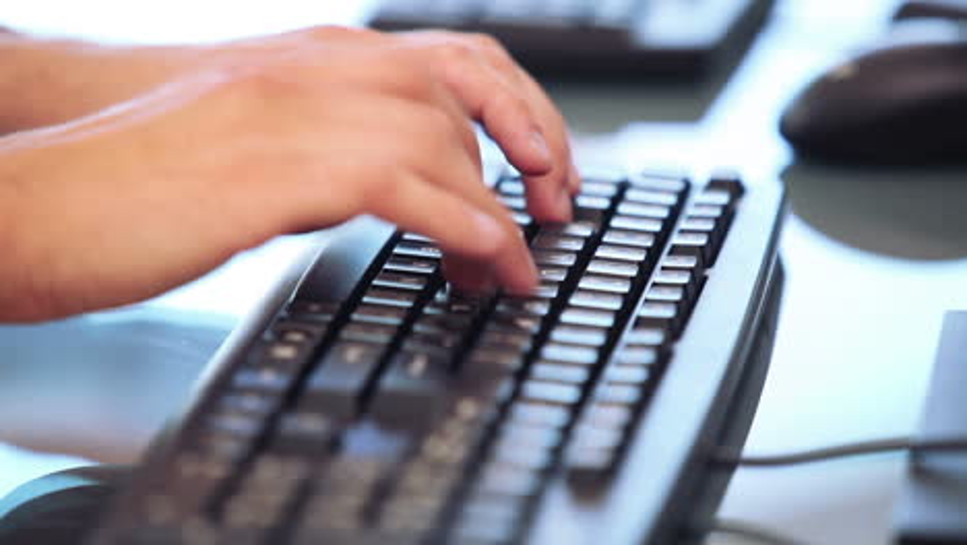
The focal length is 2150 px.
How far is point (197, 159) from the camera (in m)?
0.67
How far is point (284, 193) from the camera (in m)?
0.66
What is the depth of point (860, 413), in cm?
67.6
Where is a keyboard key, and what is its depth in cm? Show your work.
Pixel: (412, 389)
Opposite edges: (385, 424), (439, 351)
Apparent span = sqrt((439 - 385)**2 + (424 - 351)**2) = 91 px
Physical span ~ 2.6 cm
Depth = focal length * physical span / apparent span = 2150 * 2.6 / 91 = 61.4 cm
